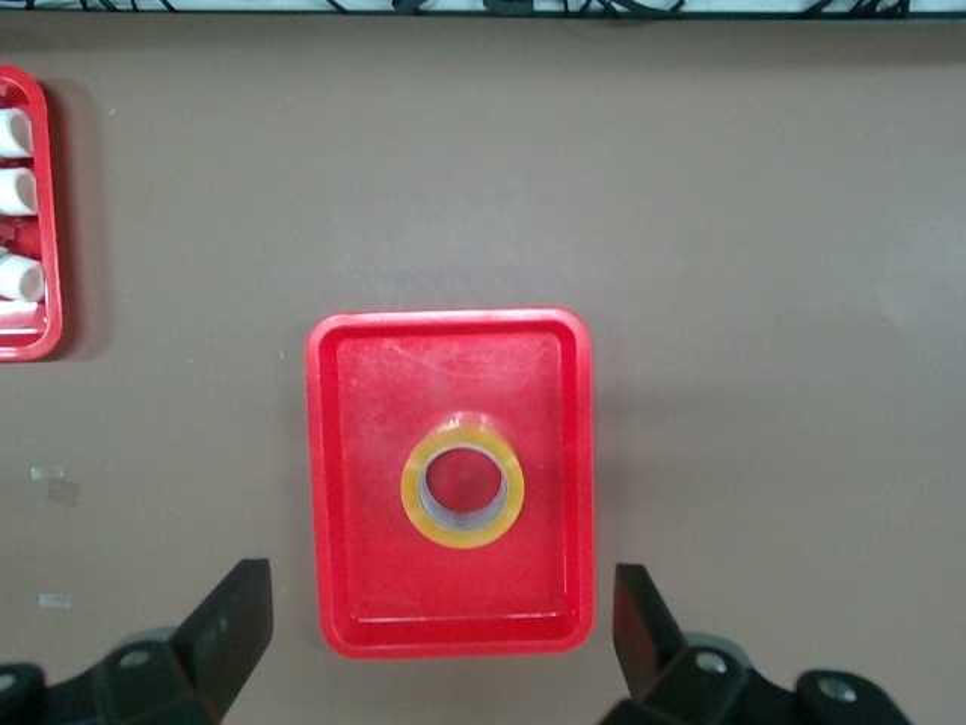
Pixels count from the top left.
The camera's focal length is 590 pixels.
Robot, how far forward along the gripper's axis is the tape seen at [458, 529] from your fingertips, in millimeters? 360 mm or so.
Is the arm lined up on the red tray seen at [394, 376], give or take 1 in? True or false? False.
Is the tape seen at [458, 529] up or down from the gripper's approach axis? Go down.
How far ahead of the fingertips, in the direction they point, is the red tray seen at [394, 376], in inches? Roughly 16.1 in ahead of the tips.
